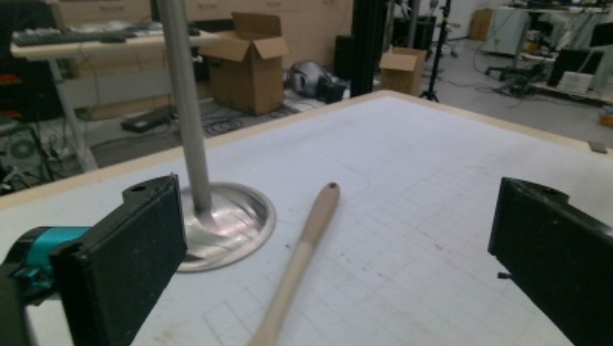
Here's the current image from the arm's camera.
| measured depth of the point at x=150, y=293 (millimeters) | 72 |
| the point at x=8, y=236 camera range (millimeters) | 325 |
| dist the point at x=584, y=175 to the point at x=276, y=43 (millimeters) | 2131 |
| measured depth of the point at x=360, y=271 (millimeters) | 295 |
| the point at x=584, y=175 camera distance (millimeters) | 459 |
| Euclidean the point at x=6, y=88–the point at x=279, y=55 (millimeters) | 1745 |
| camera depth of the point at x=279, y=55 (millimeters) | 2344 |
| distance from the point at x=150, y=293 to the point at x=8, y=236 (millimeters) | 366 |
